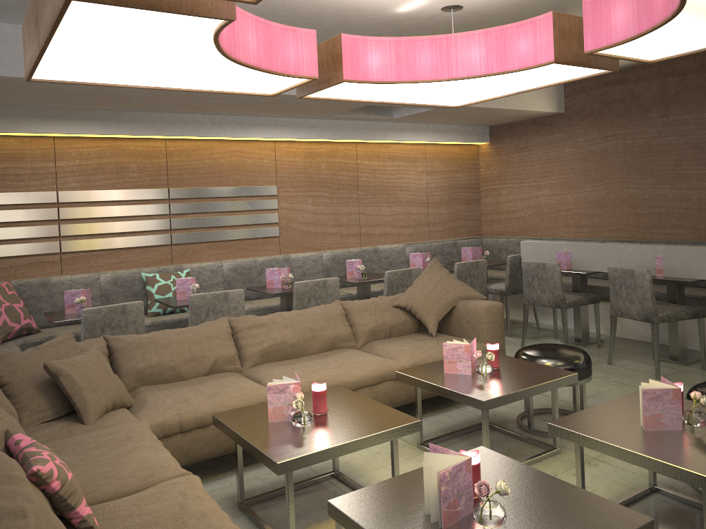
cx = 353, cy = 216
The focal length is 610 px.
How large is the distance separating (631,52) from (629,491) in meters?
1.91

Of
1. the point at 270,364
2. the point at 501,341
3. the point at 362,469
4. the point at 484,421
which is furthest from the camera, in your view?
the point at 501,341

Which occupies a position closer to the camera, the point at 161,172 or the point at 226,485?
the point at 226,485

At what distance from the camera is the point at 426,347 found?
3787mm

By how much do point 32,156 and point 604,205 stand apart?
17.2 feet

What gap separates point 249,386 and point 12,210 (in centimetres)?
285

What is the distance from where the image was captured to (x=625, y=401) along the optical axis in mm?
2623

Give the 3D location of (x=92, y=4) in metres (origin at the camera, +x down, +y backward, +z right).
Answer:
(-0.59, -1.70, -0.73)

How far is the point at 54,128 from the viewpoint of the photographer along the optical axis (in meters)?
4.79

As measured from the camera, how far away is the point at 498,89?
3.33 m

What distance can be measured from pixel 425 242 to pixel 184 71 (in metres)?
4.65

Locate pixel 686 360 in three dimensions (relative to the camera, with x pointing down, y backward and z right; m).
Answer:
(1.08, -4.58, 2.51)

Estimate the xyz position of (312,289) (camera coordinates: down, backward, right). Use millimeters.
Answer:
(547, -4555, -301)

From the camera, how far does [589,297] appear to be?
201 inches

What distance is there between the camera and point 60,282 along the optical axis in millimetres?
4812

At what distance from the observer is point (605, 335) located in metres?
5.61

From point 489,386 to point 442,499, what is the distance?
132 cm

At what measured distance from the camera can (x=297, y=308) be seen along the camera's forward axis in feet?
14.8

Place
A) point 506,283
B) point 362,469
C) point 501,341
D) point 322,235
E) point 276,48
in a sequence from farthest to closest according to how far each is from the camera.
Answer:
point 322,235, point 506,283, point 501,341, point 362,469, point 276,48

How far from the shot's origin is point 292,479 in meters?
2.27

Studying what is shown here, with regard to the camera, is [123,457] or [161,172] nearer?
[123,457]

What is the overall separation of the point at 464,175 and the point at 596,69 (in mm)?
4495

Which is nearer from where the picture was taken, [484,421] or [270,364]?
[484,421]
